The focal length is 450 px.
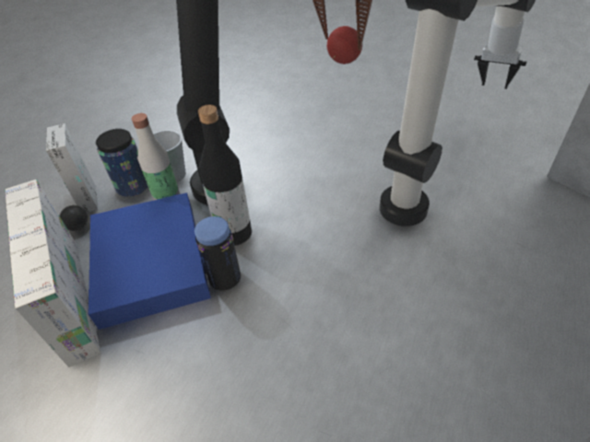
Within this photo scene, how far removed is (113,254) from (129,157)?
23.8 centimetres

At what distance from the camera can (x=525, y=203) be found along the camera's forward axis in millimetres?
970

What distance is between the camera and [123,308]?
2.571 ft

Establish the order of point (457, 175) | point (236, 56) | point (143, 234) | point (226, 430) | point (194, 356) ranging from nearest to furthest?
point (226, 430) < point (194, 356) < point (143, 234) < point (457, 175) < point (236, 56)

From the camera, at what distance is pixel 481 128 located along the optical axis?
117.1 cm

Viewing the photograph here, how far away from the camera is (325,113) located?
4.124 ft

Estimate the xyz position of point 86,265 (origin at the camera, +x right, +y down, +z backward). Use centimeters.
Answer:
(-42.7, 9.1, -91.2)

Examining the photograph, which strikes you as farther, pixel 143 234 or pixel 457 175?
pixel 457 175

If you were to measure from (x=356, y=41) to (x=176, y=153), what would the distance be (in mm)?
462

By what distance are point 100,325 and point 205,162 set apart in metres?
0.346

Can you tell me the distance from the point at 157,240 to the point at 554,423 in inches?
29.04

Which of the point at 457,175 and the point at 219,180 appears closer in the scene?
the point at 219,180

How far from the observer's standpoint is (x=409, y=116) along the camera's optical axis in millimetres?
786

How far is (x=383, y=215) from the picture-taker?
95.2 centimetres

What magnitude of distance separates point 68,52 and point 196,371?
4.591 feet

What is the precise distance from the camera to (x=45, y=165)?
3.793 feet

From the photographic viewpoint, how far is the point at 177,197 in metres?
0.966

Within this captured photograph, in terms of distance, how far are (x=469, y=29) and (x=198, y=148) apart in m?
1.188

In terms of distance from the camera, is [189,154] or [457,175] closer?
[457,175]

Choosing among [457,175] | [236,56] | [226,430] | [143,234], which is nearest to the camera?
[226,430]

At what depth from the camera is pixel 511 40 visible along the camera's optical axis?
3.329 feet

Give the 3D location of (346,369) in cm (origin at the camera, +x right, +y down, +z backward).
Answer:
(8.4, 24.3, -72.8)

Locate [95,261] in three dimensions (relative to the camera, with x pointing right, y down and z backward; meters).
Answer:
(-0.381, 0.078, -0.850)
